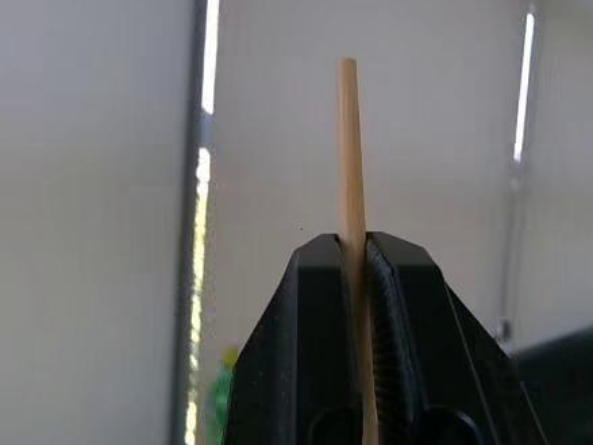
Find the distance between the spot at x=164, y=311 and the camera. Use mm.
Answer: 819
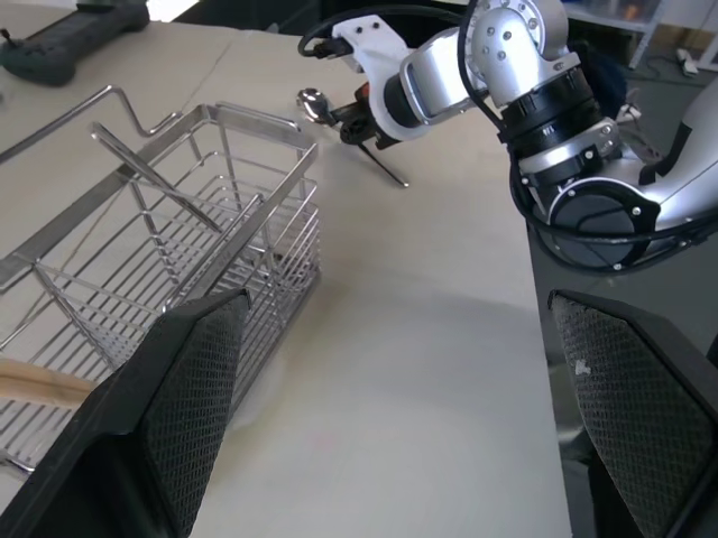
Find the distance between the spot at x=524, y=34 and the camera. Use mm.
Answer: 273
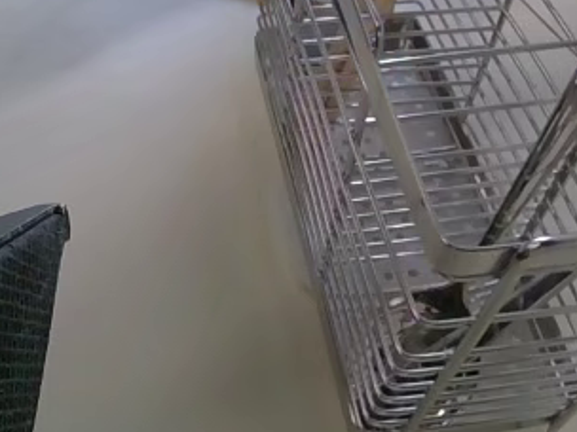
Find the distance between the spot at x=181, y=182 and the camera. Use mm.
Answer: 335
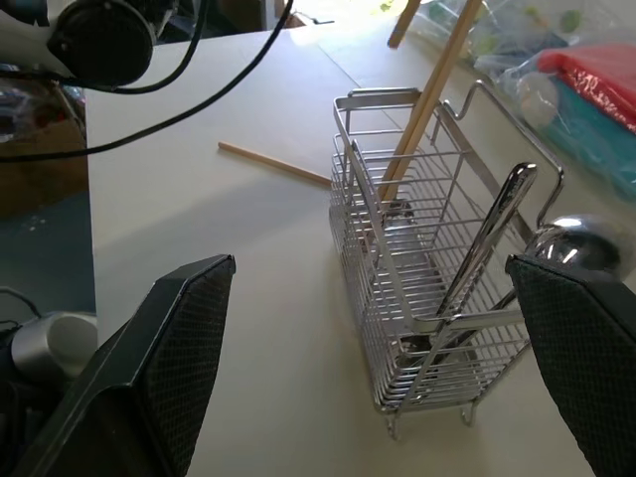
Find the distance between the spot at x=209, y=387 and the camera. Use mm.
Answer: 82
